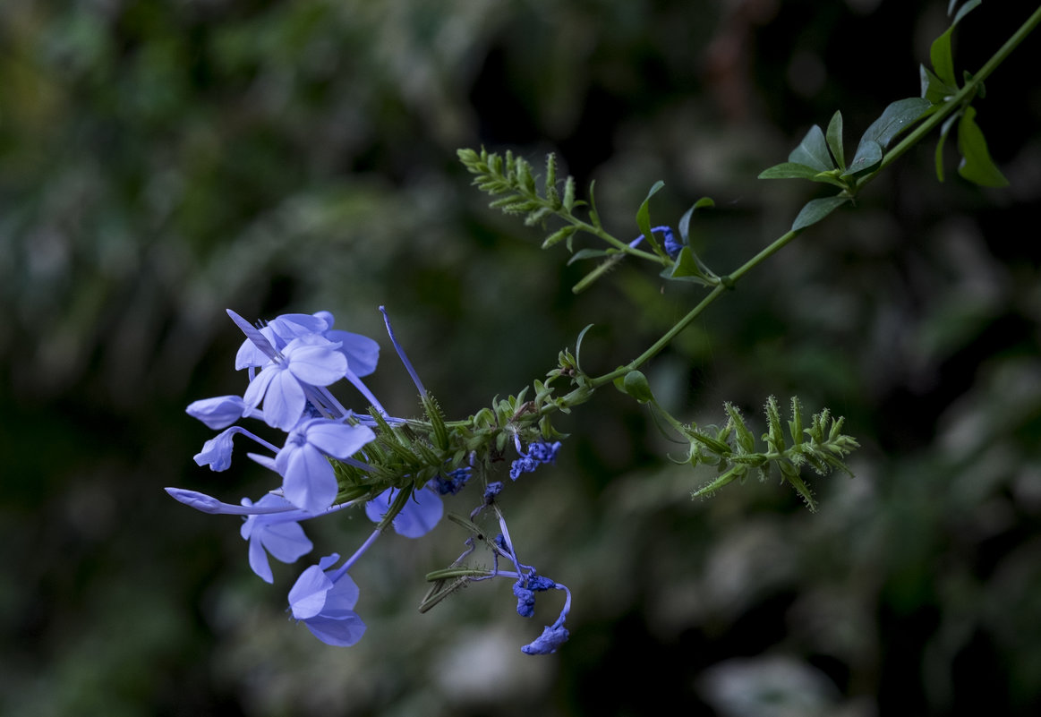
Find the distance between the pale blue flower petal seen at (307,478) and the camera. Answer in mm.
273 mm
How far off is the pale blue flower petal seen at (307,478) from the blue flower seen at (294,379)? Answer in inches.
1.0 in
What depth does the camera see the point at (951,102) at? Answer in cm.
31.3 cm
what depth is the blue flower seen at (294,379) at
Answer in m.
0.287 m
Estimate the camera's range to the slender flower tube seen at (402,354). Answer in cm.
31.3 cm
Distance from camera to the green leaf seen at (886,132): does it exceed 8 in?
Yep
